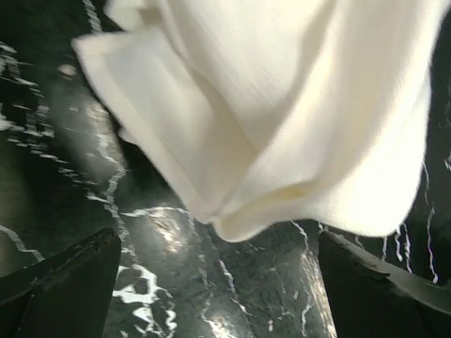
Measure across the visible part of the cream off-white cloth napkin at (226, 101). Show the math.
Physical size ≈ 14.8 cm
Opposite edges: (102, 101), (429, 101)
Size in pixels = 429 − 102 = 327 px
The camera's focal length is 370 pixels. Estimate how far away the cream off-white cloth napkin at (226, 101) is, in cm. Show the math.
Distance = focal length × physical size ÷ size in pixels = 370 × 14.8 ÷ 327 = 16.7 cm
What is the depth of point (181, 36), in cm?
15.4
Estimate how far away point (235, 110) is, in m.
0.160
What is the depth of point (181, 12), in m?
0.146
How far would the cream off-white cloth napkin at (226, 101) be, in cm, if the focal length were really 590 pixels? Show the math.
Distance = focal length × physical size ÷ size in pixels = 590 × 14.8 ÷ 327 = 26.7 cm
